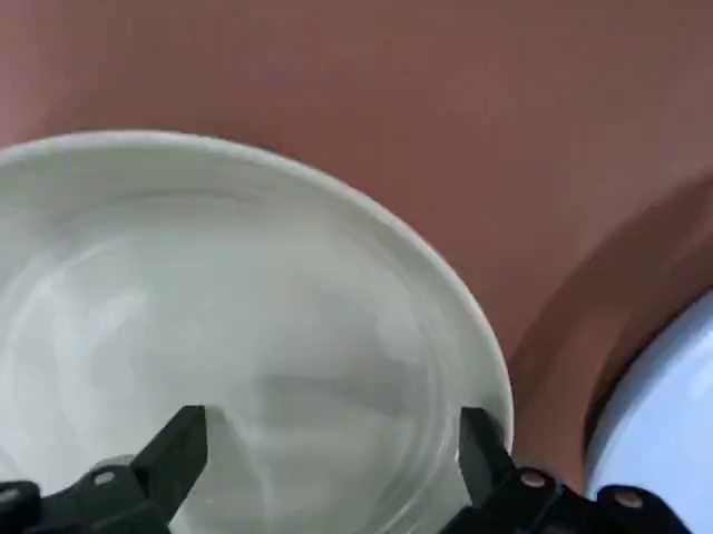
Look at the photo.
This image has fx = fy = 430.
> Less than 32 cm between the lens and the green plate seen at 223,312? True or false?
true
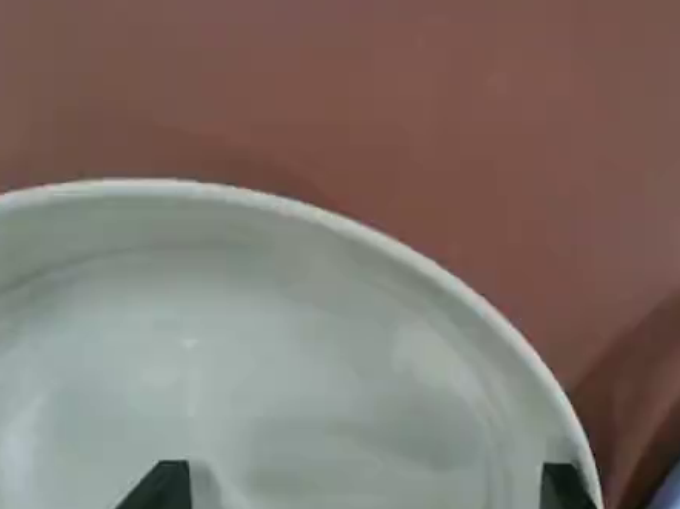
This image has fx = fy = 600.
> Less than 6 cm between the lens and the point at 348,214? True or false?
false
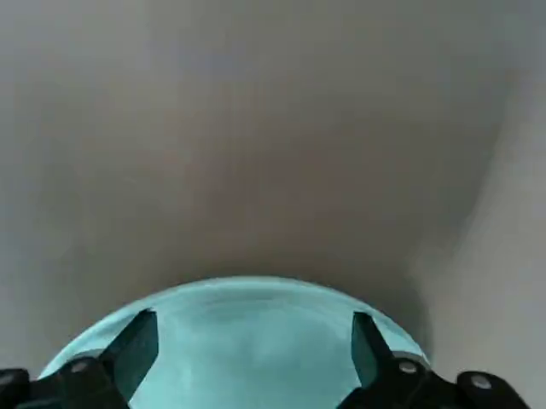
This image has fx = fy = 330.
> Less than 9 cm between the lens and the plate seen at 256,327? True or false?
false
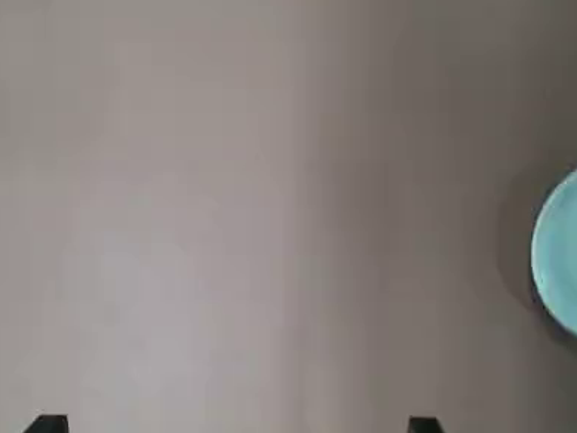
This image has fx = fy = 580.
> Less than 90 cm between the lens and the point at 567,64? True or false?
true
